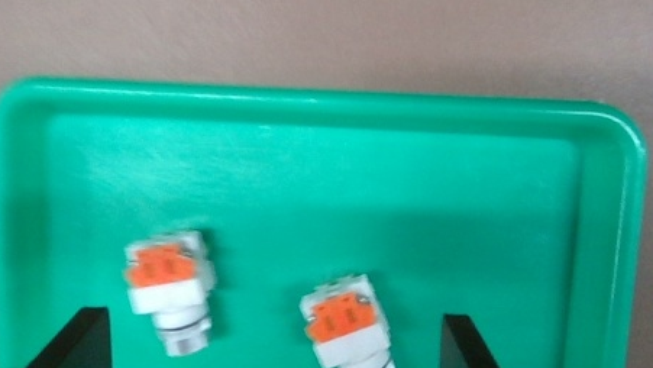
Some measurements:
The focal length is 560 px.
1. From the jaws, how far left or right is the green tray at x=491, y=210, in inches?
right 4.2 inches
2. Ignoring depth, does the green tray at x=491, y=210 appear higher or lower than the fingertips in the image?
higher
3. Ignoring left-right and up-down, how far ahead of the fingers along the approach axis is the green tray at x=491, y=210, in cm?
around 14.0 centimetres
